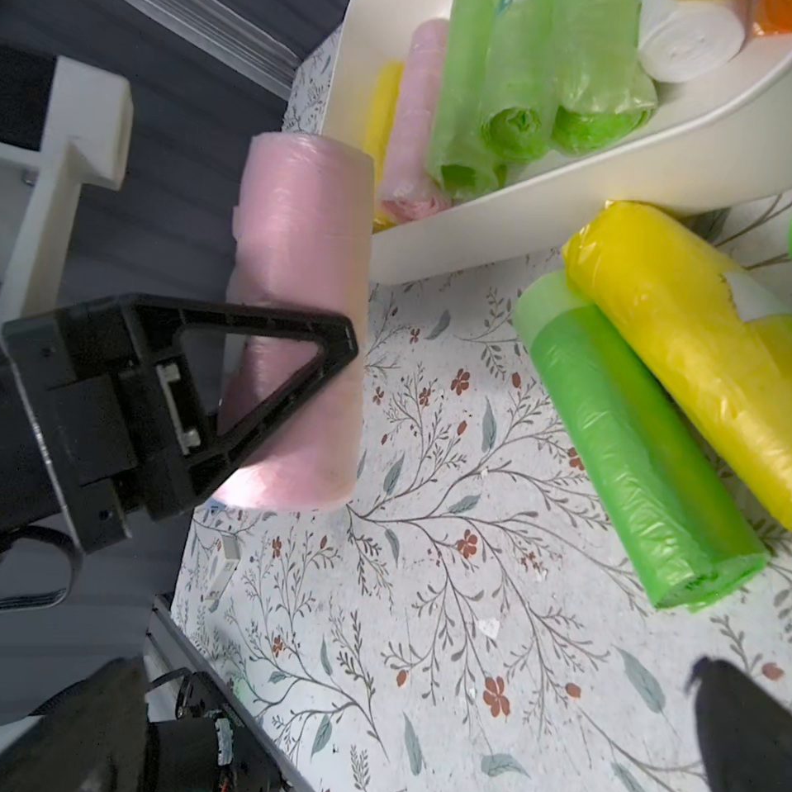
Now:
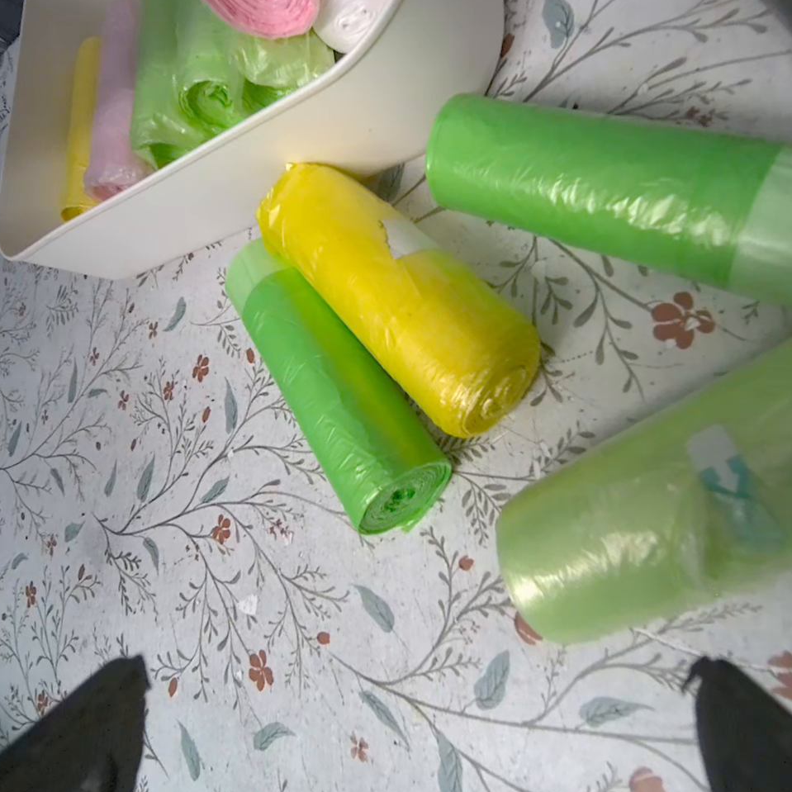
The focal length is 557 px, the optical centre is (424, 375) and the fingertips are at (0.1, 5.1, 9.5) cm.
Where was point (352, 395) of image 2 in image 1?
[659, 456]
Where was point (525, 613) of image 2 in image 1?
out of view
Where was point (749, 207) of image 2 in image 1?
out of view
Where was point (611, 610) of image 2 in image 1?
out of view
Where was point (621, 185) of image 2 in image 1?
out of view
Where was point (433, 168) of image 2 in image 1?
out of view
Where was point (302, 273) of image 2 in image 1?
[608, 315]
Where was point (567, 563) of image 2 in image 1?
out of view
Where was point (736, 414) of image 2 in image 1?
out of view
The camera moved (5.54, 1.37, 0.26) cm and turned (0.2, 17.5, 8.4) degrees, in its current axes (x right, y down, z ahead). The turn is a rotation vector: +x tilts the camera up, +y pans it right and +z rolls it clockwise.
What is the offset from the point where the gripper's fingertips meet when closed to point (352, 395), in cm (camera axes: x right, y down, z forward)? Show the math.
Match in image 1: (659, 456)
Lens distortion: small
Without the rotation = (659, 456) rotated by (-0.2, -17.5, -8.4) degrees = (485, 431)
Disparity in x = 485 − 352 = 133 px
Pixels from centre = 485 − 424 = 61 px
Depth = (focal length × move right − pixels from centre × move ahead) ÷ disparity = (557 × 5.54 − 61 × 0.26) ÷ 133 = (3085.78 − 15.86) ÷ 133 = 3069.92 ÷ 133 = 23.1 cm
Right of the camera = (x − centre x) × depth ÷ focal length = (352 − 424) × 23.1 ÷ 557 = -3.0 cm
Down from the camera = (y − centre y) × depth ÷ focal length = (395 − 375) × 23.1 ÷ 557 = 0.8 cm
Offset = (right, down, depth) − fingertips = (-3.0, 0.8, 23.1) − (0.1, 5.1, 9.5) = (-3.1, -4.3, 13.6) cm
Between the fingers? no
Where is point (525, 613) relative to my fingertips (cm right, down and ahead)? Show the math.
Match in image 1: out of view, so can't triangulate
Depth by eye ≈ 16.4 cm
Right of the camera ≈ 3.0 cm
Down from the camera ≈ 6.5 cm
Offset = (right, down, depth) − fingertips = (3.0, 6.5, 16.4) − (0.1, 5.1, 9.5) = (2.9, 1.4, 6.9) cm
Between the fingers? no
